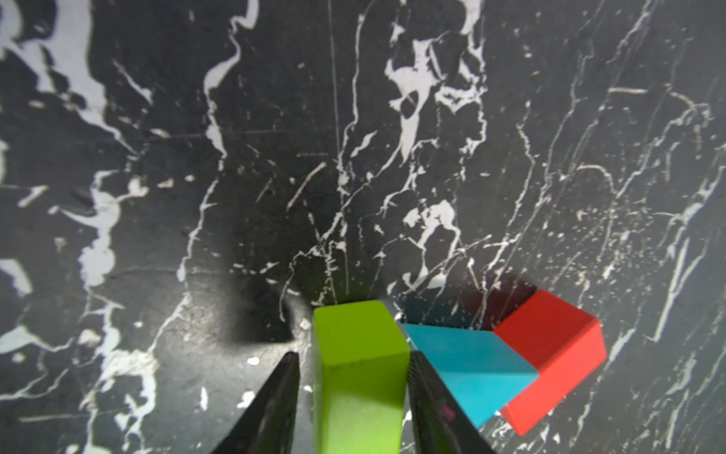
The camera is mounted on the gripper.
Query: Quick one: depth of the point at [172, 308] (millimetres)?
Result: Measured from the camera, the point at [172, 308] is 87 mm away.
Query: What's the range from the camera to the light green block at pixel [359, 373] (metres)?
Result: From the lens, the light green block at pixel [359, 373] is about 0.078 m away.
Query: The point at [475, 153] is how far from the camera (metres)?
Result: The camera sees the point at [475, 153] at a depth of 0.107 m.
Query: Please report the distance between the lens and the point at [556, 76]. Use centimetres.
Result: Relative to the camera, the point at [556, 76] sits at a depth of 11.0 cm.
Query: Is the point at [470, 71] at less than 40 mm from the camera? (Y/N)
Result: N
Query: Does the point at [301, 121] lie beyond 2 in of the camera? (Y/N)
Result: Y
